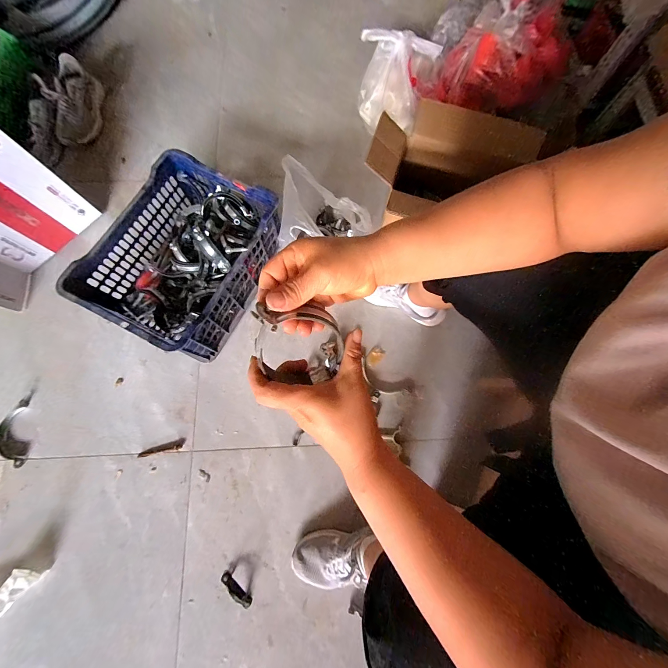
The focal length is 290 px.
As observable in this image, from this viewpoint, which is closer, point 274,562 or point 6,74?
point 274,562

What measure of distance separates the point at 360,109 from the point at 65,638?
63.51 inches

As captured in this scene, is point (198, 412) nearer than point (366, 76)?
Yes

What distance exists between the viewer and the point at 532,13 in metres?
0.739

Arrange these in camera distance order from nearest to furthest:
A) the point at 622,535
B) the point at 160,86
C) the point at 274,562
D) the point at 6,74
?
the point at 622,535, the point at 274,562, the point at 6,74, the point at 160,86

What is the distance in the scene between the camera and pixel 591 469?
0.215 m

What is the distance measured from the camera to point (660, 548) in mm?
160

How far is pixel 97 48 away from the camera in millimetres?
1093

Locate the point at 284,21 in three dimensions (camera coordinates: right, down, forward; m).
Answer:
(-0.203, -1.285, 1.189)

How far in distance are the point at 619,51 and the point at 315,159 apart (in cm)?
84.0

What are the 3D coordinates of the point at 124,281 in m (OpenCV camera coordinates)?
(-0.561, -0.140, 0.773)

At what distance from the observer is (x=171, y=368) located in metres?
0.757

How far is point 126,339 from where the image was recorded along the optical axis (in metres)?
0.776

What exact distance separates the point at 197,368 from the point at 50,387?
0.392 meters

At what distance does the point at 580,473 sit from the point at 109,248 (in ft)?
3.029

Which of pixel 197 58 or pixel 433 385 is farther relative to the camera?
pixel 197 58

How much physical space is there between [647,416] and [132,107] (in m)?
1.511

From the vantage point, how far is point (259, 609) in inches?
24.21

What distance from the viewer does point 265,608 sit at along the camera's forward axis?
2.018 ft

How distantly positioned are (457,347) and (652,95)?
2.612 feet

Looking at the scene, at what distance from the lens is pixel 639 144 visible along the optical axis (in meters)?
0.212

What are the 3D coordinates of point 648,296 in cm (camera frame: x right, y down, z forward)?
(21.1, -2.5, 19.4)

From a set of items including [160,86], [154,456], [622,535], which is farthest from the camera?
[160,86]
